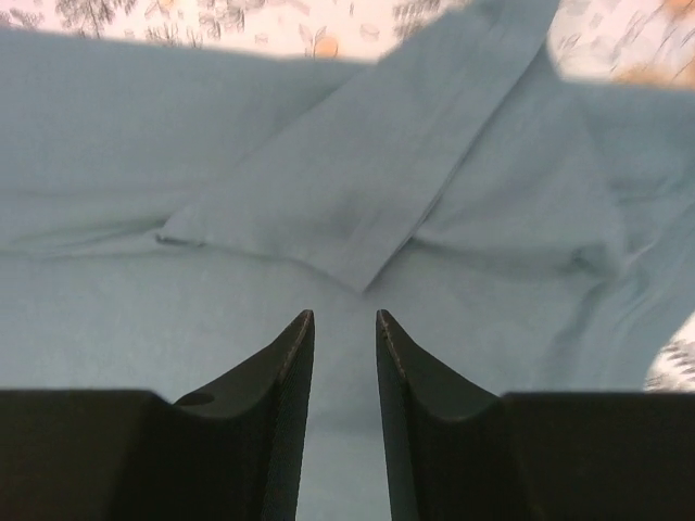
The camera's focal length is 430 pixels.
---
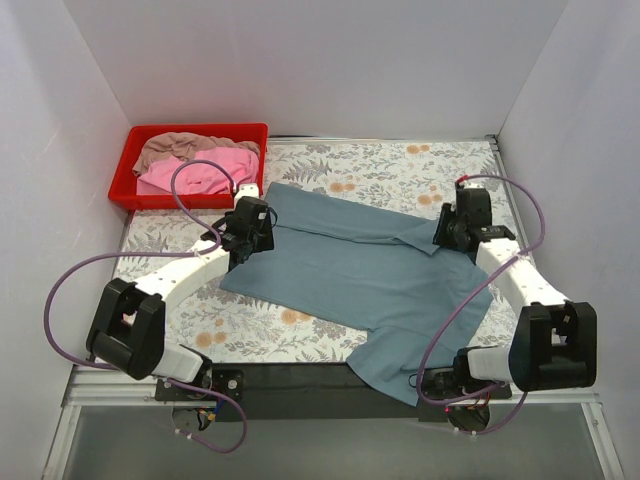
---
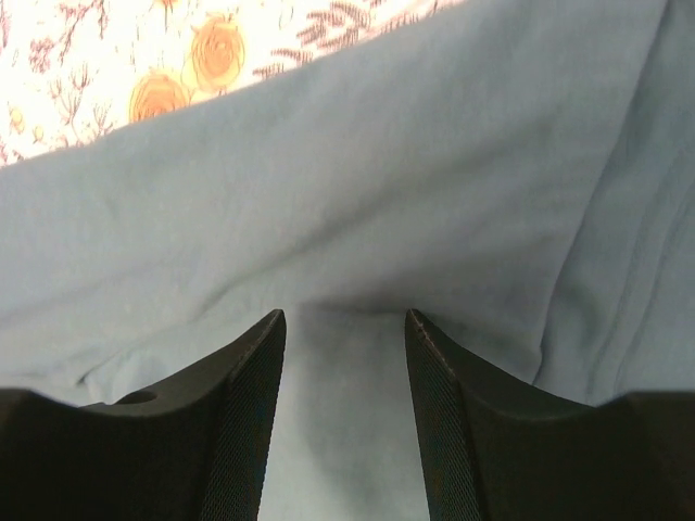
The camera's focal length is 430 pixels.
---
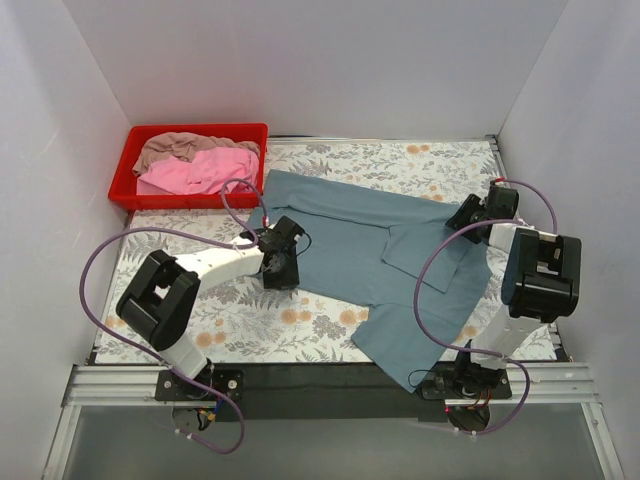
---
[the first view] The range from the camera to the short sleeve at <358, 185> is 22.8 centimetres.
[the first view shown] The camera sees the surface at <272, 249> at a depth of 24.0 centimetres.
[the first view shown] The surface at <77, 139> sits 24.6 centimetres from the camera.
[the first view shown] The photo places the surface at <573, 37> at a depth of 20.2 centimetres.
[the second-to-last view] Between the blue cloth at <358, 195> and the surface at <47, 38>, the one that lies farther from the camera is the surface at <47, 38>.
